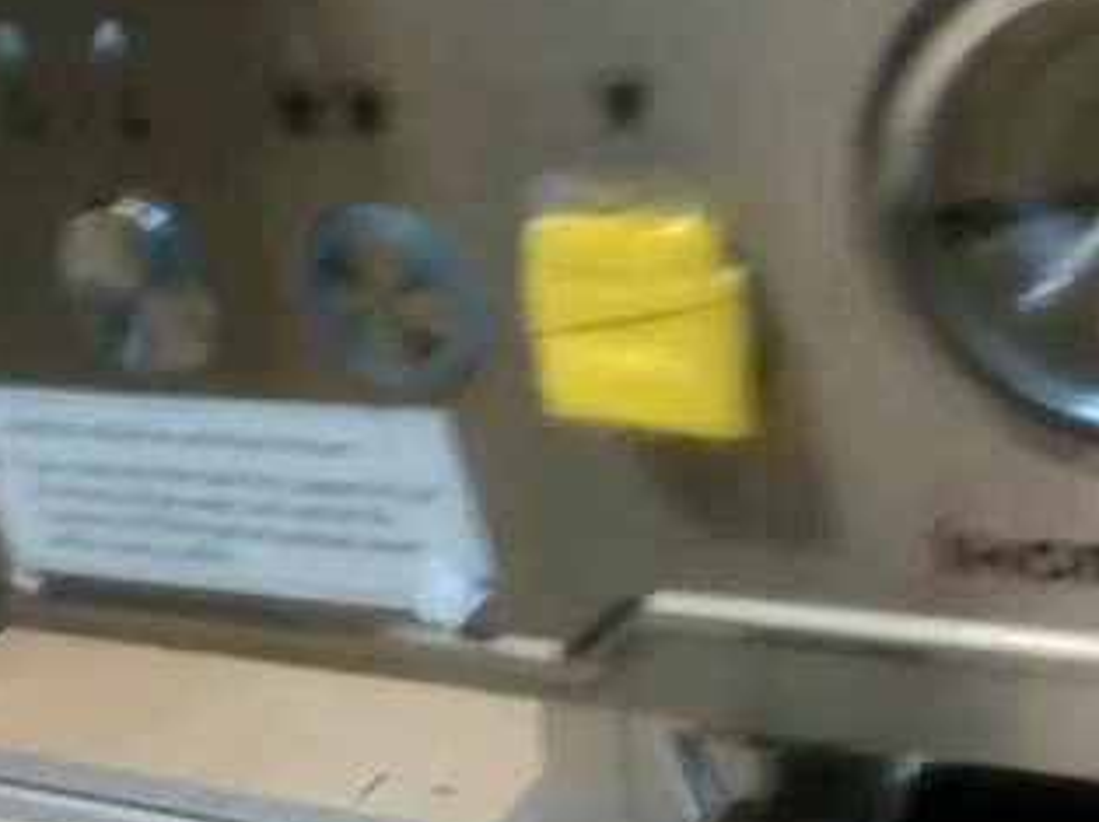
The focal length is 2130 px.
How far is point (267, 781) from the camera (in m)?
0.66
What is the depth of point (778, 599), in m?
0.20
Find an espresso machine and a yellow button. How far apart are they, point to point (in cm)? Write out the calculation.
Espresso machine: pixel (757, 285), depth: about 17.9 cm
Yellow button: pixel (638, 299), depth: about 18.1 cm
Offset in the image plane: about 1.0 cm
Depth offset = 18.1 - 17.9 = 0.2 cm
Straight-line distance = sqrt(offset in the image plane^2 + depth offset^2) = sqrt(1.0^2 + 0.2^2) = 1.0 cm
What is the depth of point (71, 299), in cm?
22.0
